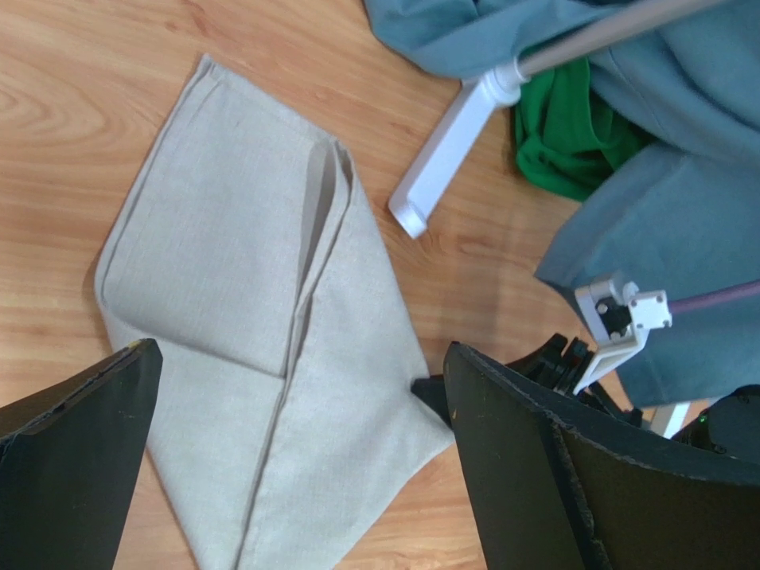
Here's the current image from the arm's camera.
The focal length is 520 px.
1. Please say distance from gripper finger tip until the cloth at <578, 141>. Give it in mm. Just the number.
385
